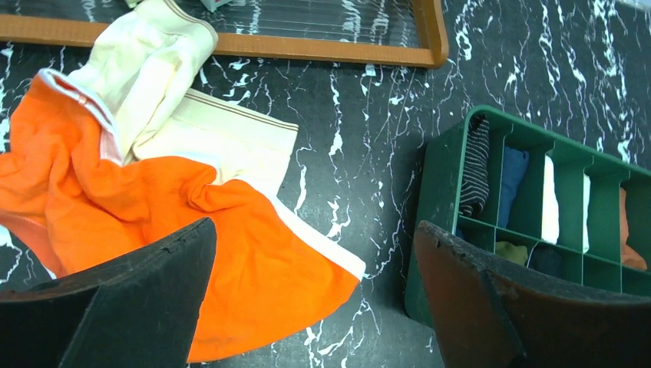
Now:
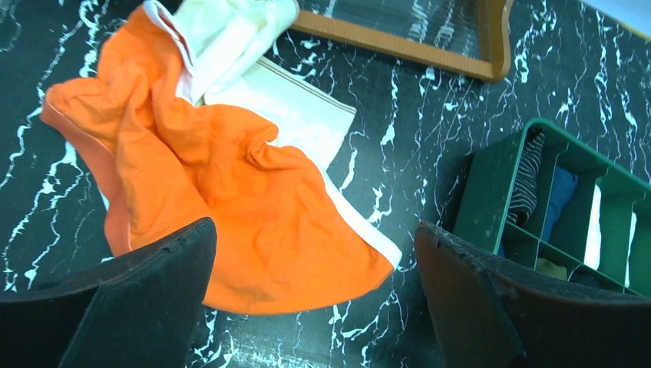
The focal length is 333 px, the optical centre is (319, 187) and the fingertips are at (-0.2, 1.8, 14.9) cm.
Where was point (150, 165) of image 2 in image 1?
[86, 236]
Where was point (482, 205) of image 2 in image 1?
[437, 199]
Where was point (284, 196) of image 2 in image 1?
[234, 235]
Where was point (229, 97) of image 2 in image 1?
[161, 143]
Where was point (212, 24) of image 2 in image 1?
[127, 67]
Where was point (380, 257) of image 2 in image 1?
[343, 271]
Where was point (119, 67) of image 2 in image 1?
[33, 139]
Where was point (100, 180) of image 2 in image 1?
[42, 255]
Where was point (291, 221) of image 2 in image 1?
[246, 258]
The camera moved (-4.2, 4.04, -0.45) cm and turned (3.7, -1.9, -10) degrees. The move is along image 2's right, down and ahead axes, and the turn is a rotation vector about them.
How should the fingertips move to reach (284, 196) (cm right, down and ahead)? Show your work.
Match in image 1: (234, 235)
Lens distortion: small
With the camera's turn undone = (234, 235) rotated by (-3.7, 1.9, 10) degrees = (236, 242)
Shift in x = 236 − 284 = -48 px
Pixels from centre = 236 − 319 = -83 px
Depth = (focal length × move right − pixels from centre × move ahead) / shift = (333 × (-4.2) − (-83) × (-0.45)) / (-48) = (-1398.6 − 37.35) / (-48) = -1435.95 / (-48) = 29.9 cm
Right of the camera = (x − centre x) × depth / focal length = (284 − 319) × 29.9 / 333 = -3.1 cm
Down from the camera = (y − centre y) × depth / focal length = (196 − 187) × 29.9 / 333 = 0.8 cm
Offset = (right, down, depth) − fingertips = (-3.1, 0.8, 29.9) − (-0.2, 1.8, 14.9) = (-2.9, -1.0, 15.0) cm
Would closing now pinch that exact spot? no
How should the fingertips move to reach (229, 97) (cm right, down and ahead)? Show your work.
Match in image 1: (161, 143)
Lens distortion: small
With the camera's turn undone = (161, 143) rotated by (-3.7, 1.9, 10) degrees = (183, 140)
Shift in x = 183 − 229 = -46 px
Pixels from centre = 183 − 319 = -136 px
Depth = (focal length × move right − pixels from centre × move ahead) / shift = (333 × (-4.2) − (-136) × (-0.45)) / (-46) = (-1398.6 − 61.2) / (-46) = -1459.8 / (-46) = 31.7 cm
Right of the camera = (x − centre x) × depth / focal length = (229 − 319) × 31.7 / 333 = -8.6 cm
Down from the camera = (y − centre y) × depth / focal length = (97 − 187) × 31.7 / 333 = -8.6 cm
Offset = (right, down, depth) − fingertips = (-8.6, -8.6, 31.7) − (-0.2, 1.8, 14.9) = (-8.4, -10.4, 16.8) cm
Would closing now pinch that exact spot? no
